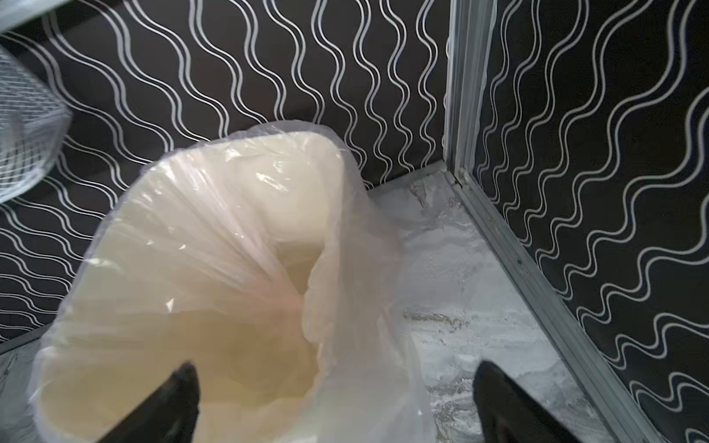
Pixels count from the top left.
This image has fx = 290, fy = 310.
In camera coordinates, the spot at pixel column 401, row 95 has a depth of 434 mm.
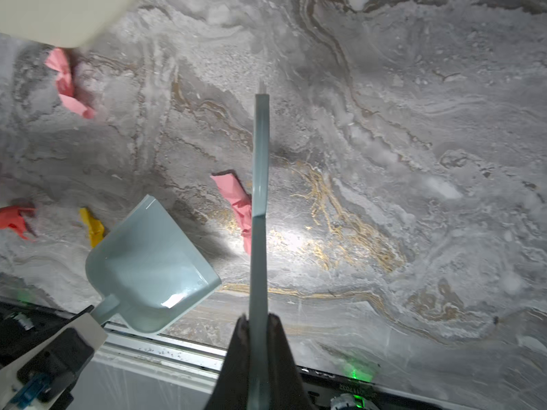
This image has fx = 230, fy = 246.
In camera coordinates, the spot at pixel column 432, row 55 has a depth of 203 mm.
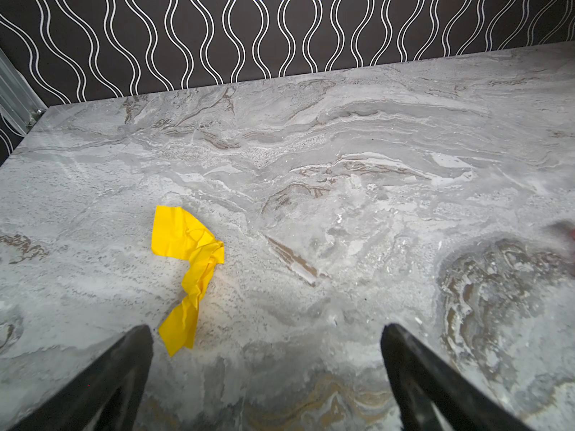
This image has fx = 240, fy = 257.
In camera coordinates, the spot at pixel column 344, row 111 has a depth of 305 mm.
